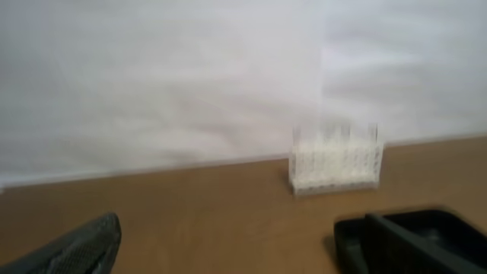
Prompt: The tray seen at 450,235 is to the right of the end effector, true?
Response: yes

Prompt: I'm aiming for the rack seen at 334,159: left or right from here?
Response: right

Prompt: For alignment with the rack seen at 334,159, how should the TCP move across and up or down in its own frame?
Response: right 17 cm; down 17 cm

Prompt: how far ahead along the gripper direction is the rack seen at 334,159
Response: 34 cm

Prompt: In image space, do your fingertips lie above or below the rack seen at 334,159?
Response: below

